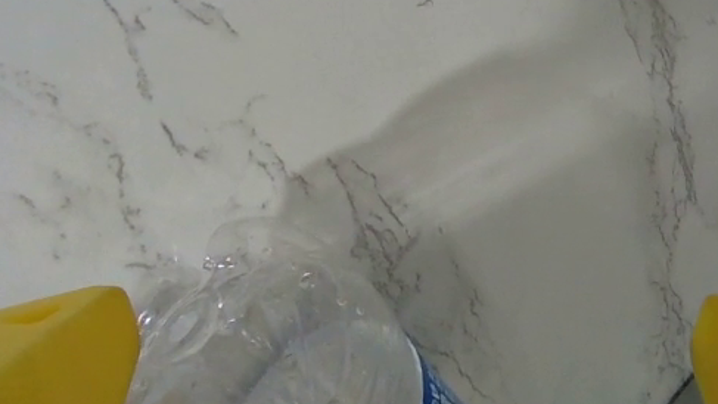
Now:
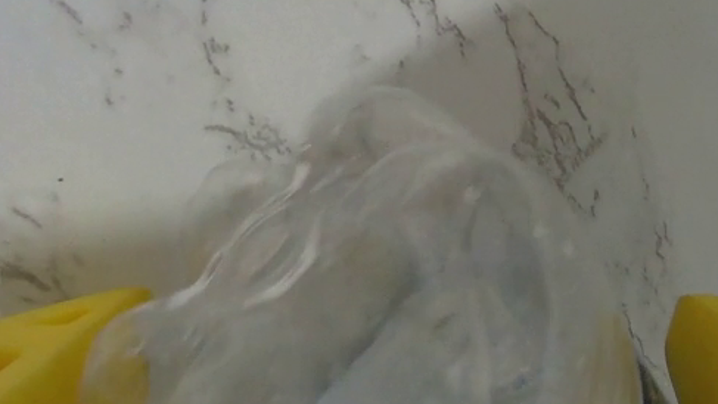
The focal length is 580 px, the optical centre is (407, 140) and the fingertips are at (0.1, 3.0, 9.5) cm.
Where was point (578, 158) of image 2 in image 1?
[400, 253]
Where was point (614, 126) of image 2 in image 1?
[425, 227]
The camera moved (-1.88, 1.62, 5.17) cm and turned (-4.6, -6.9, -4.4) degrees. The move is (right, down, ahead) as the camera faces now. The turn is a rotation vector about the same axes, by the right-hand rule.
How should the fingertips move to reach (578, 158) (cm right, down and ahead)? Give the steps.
Same point in image 1: (400, 253)
Lens distortion: small
Corrected for the turn = (400, 253) rotated by (4.6, 6.9, 4.4) degrees = (463, 208)
Parallax in x = 463 - 578 = -115 px
Pixels from centre = 463 - 407 = 56 px
Depth = (focal length · move right - pixels from centre · move ahead) / parallax = (580 · (-1.88) - 56 · 5.17) / (-115) = (-1090.4 - 289.52) / (-115) = -1379.92 / (-115) = 12.0 cm
Right of the camera = (x - centre x) · depth / focal length = (578 - 407) · 12.0 / 580 = 3.5 cm
Down from the camera = (y - centre y) · depth / focal length = (158 - 140) · 12.0 / 580 = 0.4 cm
From the fingertips = (right, down, depth) - fingertips = (3.5, 0.4, 12.0) - (0.1, 3.0, 9.5) = (3.4, -2.6, 2.5) cm
Would closing now pinch that exact spot? no
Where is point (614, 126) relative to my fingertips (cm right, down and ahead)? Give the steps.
Same point in image 1: (425, 227)
Lens distortion: small
Corrected for the turn = (425, 227) rotated by (4.6, 6.9, 4.4) degrees = (490, 184)
Parallax in x = 490 - 614 = -124 px
Pixels from centre = 490 - 407 = 83 px
Depth = (focal length · move right - pixels from centre · move ahead) / parallax = (580 · (-1.88) - 83 · 5.17) / (-124) = (-1090.4 - 429.11) / (-124) = -1519.51 / (-124) = 12.3 cm
Right of the camera = (x - centre x) · depth / focal length = (614 - 407) · 12.3 / 580 = 4.4 cm
Down from the camera = (y - centre y) · depth / focal length = (126 - 140) · 12.3 / 580 = -0.3 cm
From the fingertips = (right, down, depth) - fingertips = (4.4, -0.3, 12.3) - (0.1, 3.0, 9.5) = (4.3, -3.3, 2.8) cm
Would closing now pinch that exact spot? no
